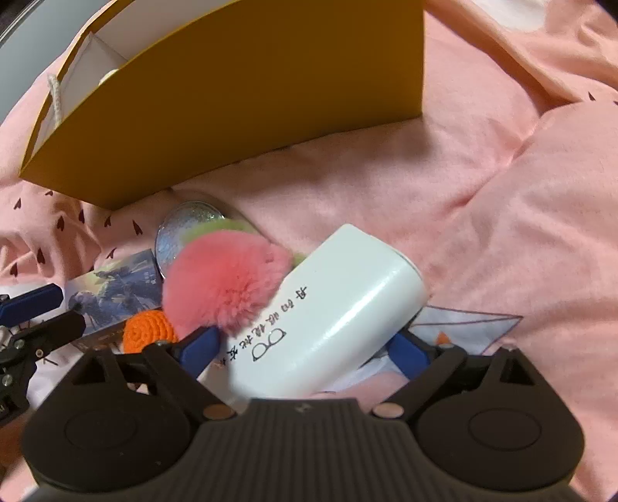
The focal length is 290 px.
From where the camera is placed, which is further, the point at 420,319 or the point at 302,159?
the point at 302,159

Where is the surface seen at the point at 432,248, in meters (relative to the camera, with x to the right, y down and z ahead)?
(0.071, -0.006, 0.150)

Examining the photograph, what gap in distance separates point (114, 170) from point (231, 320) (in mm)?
154

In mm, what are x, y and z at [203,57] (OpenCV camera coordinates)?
(-49, -97, 107)

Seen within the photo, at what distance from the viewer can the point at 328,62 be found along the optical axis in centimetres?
12.1

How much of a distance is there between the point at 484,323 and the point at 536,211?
0.06 m

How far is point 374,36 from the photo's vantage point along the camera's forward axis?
0.10m

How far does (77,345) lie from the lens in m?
0.16

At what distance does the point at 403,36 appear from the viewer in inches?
4.04

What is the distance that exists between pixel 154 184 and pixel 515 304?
10.19 inches

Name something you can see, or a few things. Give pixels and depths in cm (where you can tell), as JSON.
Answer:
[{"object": "pompom", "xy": [224, 285], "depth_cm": 14.7}, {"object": "white glasses case", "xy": [328, 316]}]

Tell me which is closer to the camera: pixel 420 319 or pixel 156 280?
pixel 420 319

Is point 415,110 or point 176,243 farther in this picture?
point 176,243

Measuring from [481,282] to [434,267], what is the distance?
0.03 metres

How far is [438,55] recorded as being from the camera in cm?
16.8

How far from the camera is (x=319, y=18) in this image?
0.09 meters

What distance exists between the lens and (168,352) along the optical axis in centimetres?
9.4

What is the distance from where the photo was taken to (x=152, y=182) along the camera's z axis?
213 mm
